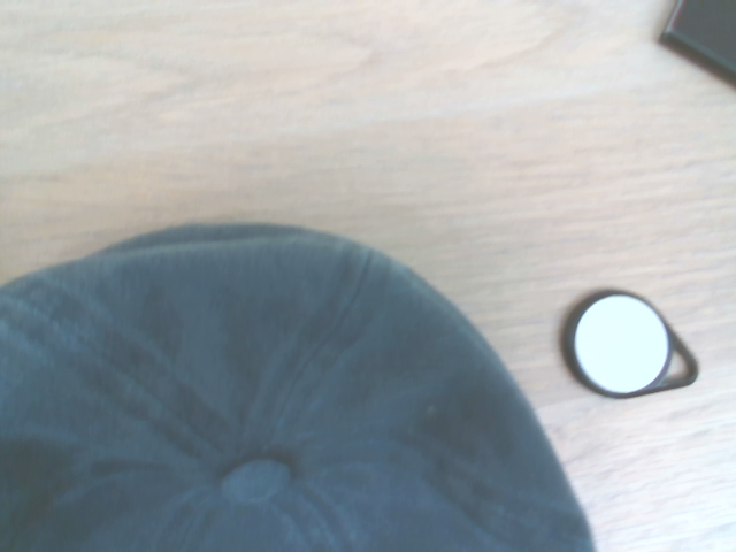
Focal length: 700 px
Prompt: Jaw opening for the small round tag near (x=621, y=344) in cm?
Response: About 3.3 centimetres

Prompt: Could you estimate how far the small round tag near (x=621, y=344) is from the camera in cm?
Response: About 21.5 centimetres

